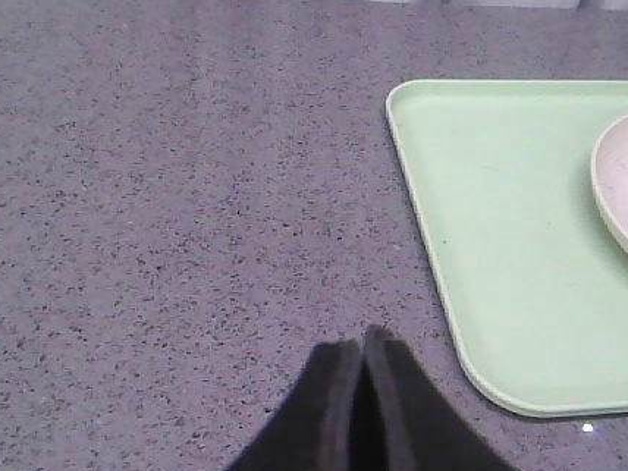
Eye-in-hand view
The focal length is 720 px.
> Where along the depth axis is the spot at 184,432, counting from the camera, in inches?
The spot at 184,432 sits about 12.2 in away.
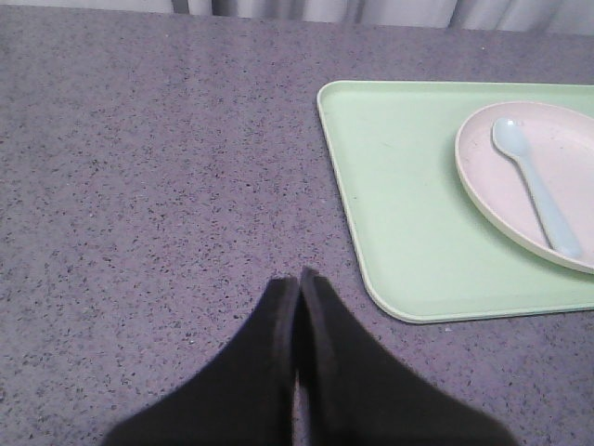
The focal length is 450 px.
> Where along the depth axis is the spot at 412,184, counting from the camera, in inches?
The spot at 412,184 sits about 15.7 in away.
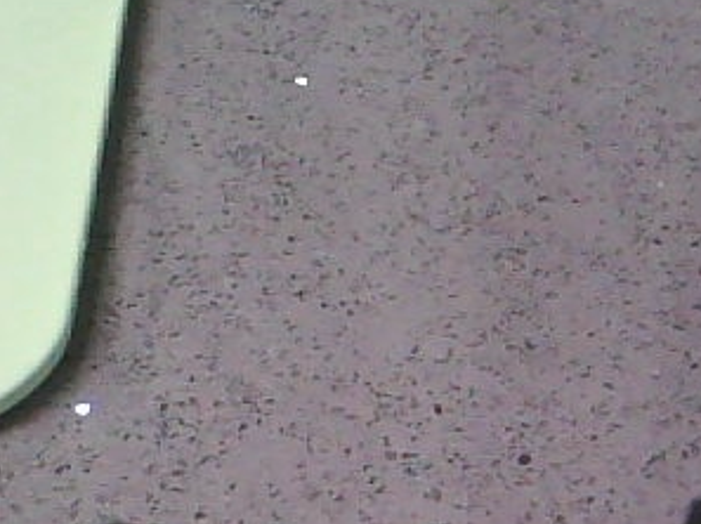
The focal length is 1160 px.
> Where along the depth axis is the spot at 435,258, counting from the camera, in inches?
The spot at 435,258 sits about 13.5 in away.
